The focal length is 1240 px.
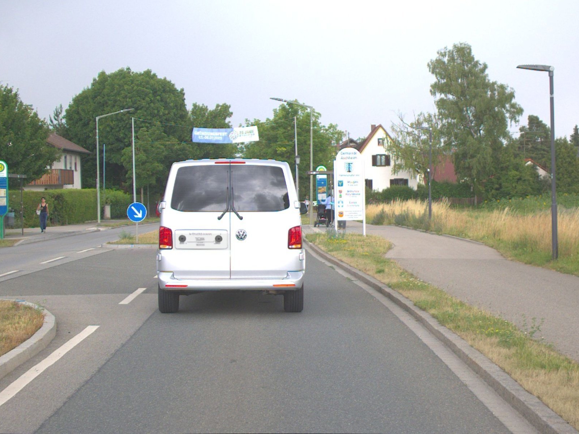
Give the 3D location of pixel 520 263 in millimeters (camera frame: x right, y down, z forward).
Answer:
(5031, 1001, 27045)

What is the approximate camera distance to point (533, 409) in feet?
27.7

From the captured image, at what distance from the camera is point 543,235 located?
97.7 feet

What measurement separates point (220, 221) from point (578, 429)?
776 centimetres

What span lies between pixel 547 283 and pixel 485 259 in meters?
7.67

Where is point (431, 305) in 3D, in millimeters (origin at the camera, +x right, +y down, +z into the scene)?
(1761, 1086, 15398)

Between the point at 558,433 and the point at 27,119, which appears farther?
the point at 27,119

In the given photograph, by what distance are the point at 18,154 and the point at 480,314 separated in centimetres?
4082

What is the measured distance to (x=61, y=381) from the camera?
10.2m

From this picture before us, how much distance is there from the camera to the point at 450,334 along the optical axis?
42.0 ft

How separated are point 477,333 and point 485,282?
8.82 m

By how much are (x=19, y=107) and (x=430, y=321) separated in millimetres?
41829

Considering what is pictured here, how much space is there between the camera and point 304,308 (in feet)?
50.3

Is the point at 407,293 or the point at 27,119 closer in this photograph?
the point at 407,293

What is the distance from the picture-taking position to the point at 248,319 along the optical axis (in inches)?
601

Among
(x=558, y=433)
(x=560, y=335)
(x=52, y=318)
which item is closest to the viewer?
(x=558, y=433)

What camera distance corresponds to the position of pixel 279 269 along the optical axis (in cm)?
1491

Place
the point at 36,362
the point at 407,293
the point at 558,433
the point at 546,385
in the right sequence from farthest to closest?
the point at 407,293 → the point at 36,362 → the point at 546,385 → the point at 558,433

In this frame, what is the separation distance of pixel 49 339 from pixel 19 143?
41.8 meters

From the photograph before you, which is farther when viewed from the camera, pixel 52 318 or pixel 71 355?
pixel 52 318

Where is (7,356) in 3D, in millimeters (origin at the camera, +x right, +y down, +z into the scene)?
(-2538, 1244, 11115)

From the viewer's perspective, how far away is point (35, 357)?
443 inches

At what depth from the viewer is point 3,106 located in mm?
53455
